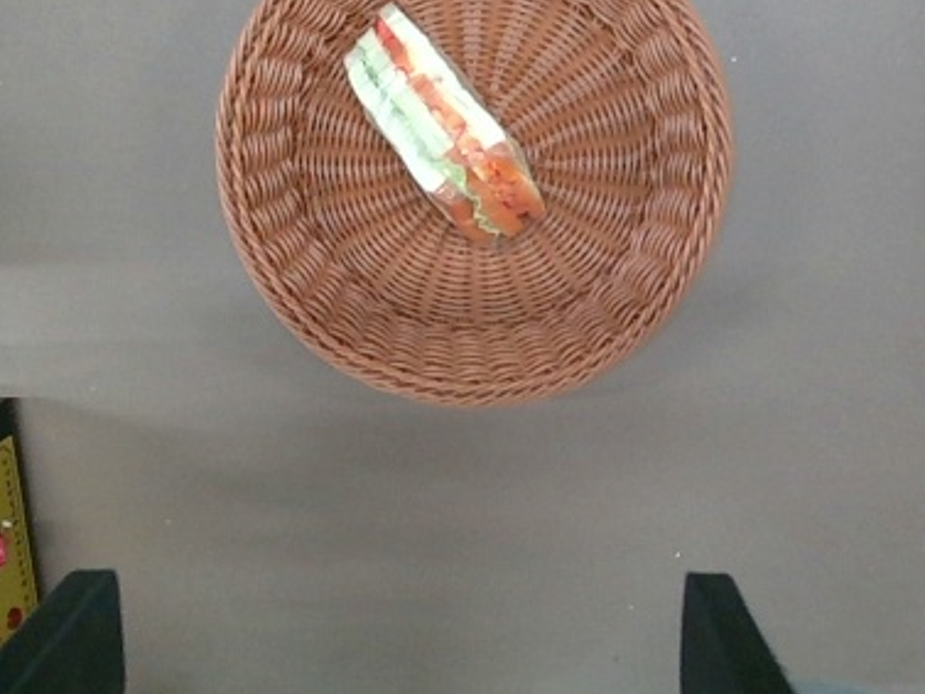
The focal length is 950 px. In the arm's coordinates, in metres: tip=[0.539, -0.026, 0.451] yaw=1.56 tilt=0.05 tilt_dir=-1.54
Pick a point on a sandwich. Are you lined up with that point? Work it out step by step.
Sandwich: pixel (442, 123)
Going straight down, the gripper lands at: (489, 249)
Gap right in the image ≈ -0.020 m
Gap up in the image ≈ 0.077 m
Image right, in the arm's axes = (cos(yaw), sin(yaw)) = (cos(1.56), sin(1.56)) = (0.011, 1.000)
Image up, in the arm's axes = (-sin(yaw), cos(yaw)) = (-1.000, 0.011)
Move = gap right * image right + gap up * image up = -0.020 * (0.011, 1.000) + 0.077 * (-1.000, 0.011) = (-0.077, -0.019) m
Goal = tip + move = (0.539, -0.026) + (-0.077, -0.019) = (0.462, -0.045) m
Distance to move = sqrt((-0.077)^2 + (-0.019)^2) = 0.079 m
Lined up (within 0.02 m)? 0.079 >= 0.02, so no
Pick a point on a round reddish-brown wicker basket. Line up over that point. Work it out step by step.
Round reddish-brown wicker basket: pixel (644, 270)
Going straight down, the gripper lands at: (489, 249)
Gap right in the image ≈ 0.093 m
Gap up in the image ≈ -0.012 m
Image right, in the arm's axes = (cos(yaw), sin(yaw)) = (cos(1.56), sin(1.56)) = (0.011, 1.000)
Image up, in the arm's axes = (-sin(yaw), cos(yaw)) = (-1.000, 0.011)
Move = gap right * image right + gap up * image up = 0.093 * (0.011, 1.000) + (-0.012) * (-1.000, 0.011) = (0.013, 0.093) m
Goal = tip + move = (0.539, -0.026) + (0.013, 0.093) = (0.552, 0.067) m
Distance to move = sqrt(0.013^2 + 0.093^2) = 0.094 m
Lined up to begin with (within 0.02 m)? 0.094 >= 0.02, so no
